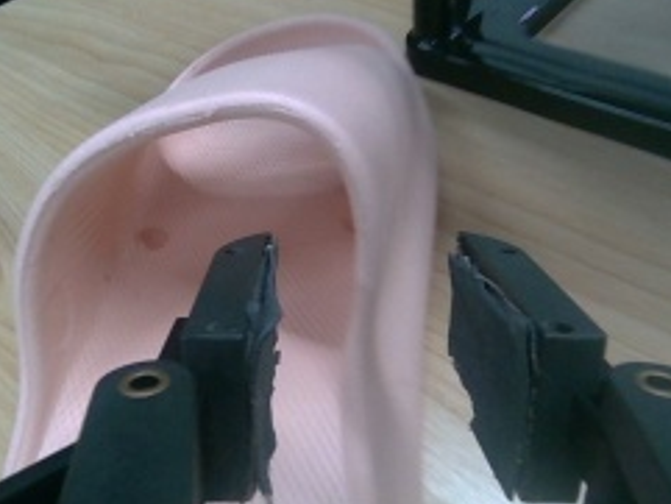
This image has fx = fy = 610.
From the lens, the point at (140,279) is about 7.3in away.
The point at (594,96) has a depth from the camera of 8.6in.
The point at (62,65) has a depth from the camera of 12.1in.
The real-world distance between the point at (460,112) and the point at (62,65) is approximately 8.2in.
